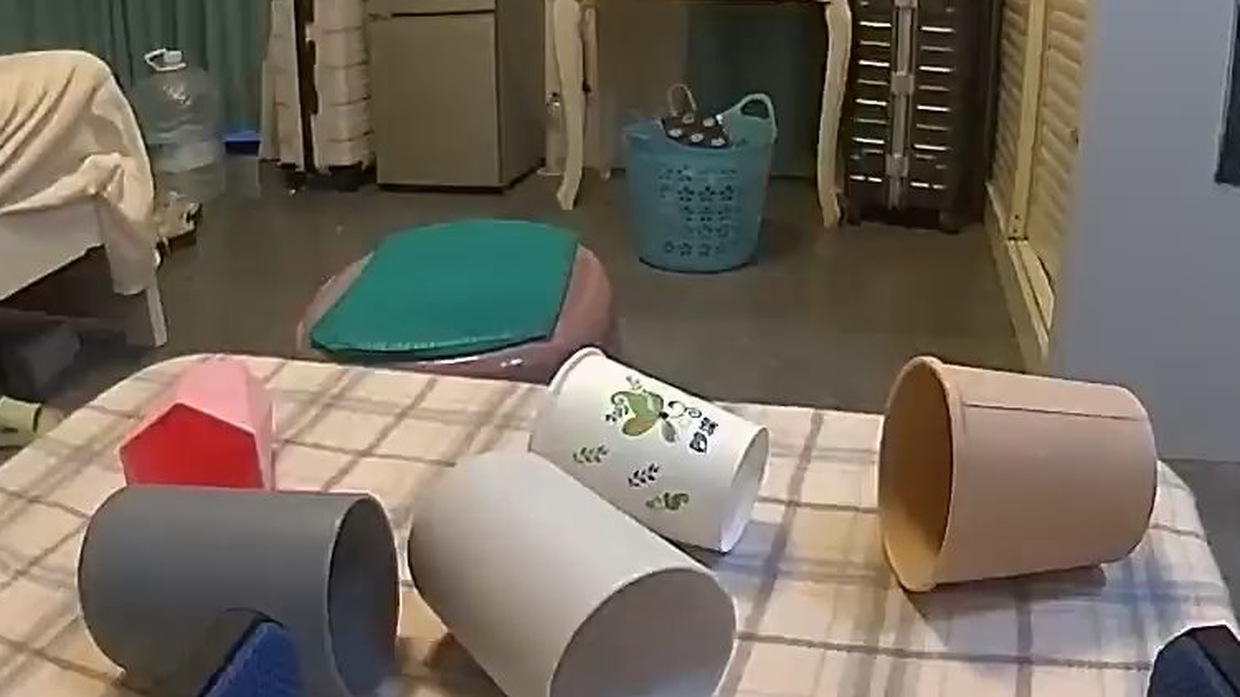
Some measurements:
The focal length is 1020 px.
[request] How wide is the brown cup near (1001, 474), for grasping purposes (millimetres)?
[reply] 74
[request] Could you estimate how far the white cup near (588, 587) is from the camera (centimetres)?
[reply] 27
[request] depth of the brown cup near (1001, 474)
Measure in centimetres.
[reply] 34
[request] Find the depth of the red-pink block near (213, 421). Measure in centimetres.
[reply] 37
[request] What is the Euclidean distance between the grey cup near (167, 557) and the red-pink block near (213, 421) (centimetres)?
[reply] 10
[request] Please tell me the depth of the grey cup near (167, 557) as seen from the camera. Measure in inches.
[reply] 11
